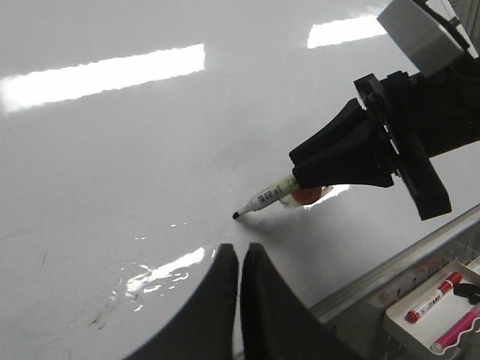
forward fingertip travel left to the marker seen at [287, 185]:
0.177 m
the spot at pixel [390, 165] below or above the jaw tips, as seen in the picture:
above
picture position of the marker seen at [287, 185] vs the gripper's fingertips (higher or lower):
higher
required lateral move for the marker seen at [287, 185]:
right
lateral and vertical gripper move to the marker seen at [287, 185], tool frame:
0.041 m to the right and 0.049 m down
